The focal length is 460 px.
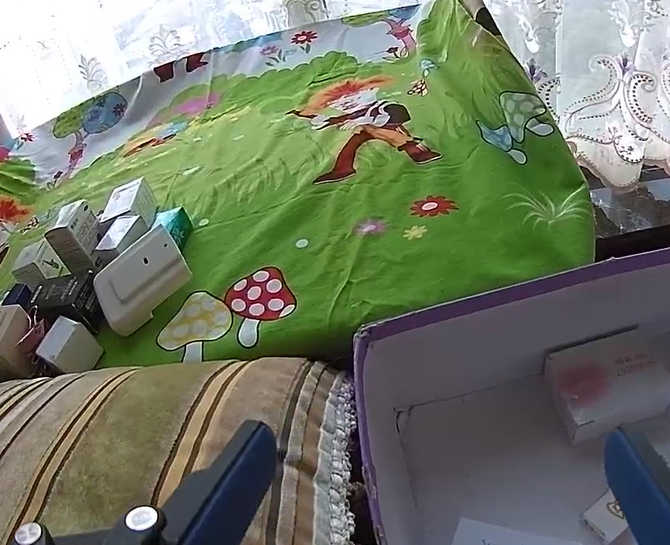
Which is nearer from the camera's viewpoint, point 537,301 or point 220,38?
point 537,301

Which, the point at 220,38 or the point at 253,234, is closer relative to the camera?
the point at 253,234

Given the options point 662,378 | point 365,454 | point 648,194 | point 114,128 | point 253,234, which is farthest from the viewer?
point 648,194

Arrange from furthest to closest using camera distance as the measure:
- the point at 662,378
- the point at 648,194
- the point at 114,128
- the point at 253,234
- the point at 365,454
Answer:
the point at 648,194 > the point at 114,128 > the point at 253,234 > the point at 662,378 > the point at 365,454

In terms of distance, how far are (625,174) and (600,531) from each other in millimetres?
949

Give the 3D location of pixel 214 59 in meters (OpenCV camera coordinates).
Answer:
(-0.231, -0.374, 0.735)

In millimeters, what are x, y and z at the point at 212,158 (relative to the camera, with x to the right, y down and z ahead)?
(-151, -135, 527)

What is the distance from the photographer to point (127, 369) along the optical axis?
269 millimetres

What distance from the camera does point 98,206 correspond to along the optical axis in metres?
0.54

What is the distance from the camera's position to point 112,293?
0.34 m

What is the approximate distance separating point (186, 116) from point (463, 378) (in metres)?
0.59

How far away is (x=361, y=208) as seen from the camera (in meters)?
0.38

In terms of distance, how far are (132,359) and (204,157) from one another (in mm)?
296

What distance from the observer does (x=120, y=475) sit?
0.16 m

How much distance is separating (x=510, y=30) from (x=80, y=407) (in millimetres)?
856

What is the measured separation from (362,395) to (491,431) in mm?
134

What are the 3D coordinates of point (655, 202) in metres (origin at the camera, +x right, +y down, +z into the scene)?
(0.813, -0.198, 0.959)

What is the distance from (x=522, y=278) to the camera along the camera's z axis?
281mm

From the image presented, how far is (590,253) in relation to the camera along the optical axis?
11.21 inches

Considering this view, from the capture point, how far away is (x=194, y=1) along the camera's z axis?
71.4 centimetres

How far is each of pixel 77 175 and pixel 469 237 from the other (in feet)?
2.14

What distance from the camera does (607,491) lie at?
0.804ft

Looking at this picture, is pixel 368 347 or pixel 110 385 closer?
pixel 110 385
